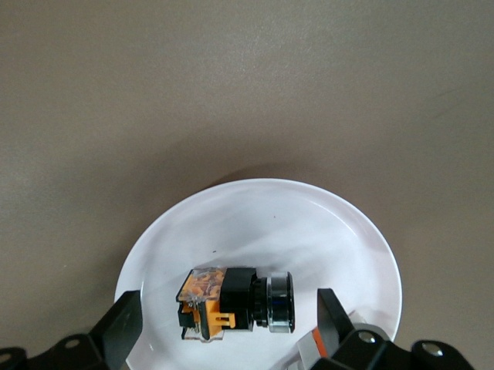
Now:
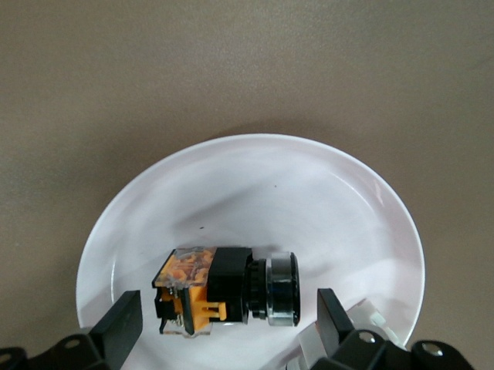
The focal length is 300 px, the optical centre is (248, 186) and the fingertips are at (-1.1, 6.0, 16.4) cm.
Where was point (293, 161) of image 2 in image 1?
[289, 197]
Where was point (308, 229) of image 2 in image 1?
[302, 251]
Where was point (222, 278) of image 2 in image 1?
[231, 294]
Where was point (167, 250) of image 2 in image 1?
[186, 270]
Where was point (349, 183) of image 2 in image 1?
[336, 214]
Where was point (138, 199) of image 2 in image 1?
[163, 229]
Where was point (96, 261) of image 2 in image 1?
[129, 280]
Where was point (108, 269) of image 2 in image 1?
[138, 286]
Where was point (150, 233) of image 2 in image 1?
[172, 257]
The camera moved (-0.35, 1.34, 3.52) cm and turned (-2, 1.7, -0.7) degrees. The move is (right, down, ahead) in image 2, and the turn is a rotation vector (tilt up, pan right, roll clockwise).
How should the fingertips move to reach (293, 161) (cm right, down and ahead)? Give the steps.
Match in image 1: (289, 197)
Lens distortion: small
Without the rotation = (289, 197) rotated by (2, -1.7, 0.7) degrees = (280, 187)
Disparity in y = 187 - 161 = 26 px
Pixels from centre = 187 - 186 = 1 px
Depth = (focal length * move down - pixels from centre * move ahead) / disparity = (300 * 1.34 - 1 * 3.52) / 26 = (402 - 3.52) / 26 = 398.48 / 26 = 15.3 cm
Right of the camera = (x - centre x) * depth / focal length = (293 - 248) * 15.3 / 300 = 2.3 cm
Down from the camera = (y - centre y) * depth / focal length = (161 - 186) * 15.3 / 300 = -1.3 cm
From the fingertips = (right, down, depth) - fingertips = (2.3, -1.3, 15.3) - (-1.1, 6.0, 16.4) = (3.4, -7.3, -1.1) cm
Between the fingers? no
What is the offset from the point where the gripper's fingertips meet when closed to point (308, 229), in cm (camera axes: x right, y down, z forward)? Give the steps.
Match in image 1: (302, 251)
Lens distortion: small
Without the rotation = (302, 251) rotated by (2, -1.7, 0.7) degrees = (292, 240)
Disparity in x = 292 - 308 = -16 px
Pixels from centre = 292 - 248 = 44 px
Depth = (focal length * move right - pixels from centre * move ahead) / disparity = (300 * (-0.35) - 44 * 3.52) / (-16) = (-105 - 154.88) / (-16) = -259.88 / (-16) = 16.2 cm
Right of the camera = (x - centre x) * depth / focal length = (308 - 248) * 16.2 / 300 = 3.2 cm
Down from the camera = (y - centre y) * depth / focal length = (229 - 186) * 16.2 / 300 = 2.3 cm
From the fingertips = (right, down, depth) - fingertips = (3.2, 2.3, 16.2) - (-1.1, 6.0, 16.4) = (4.3, -3.7, -0.2) cm
Between the fingers? no
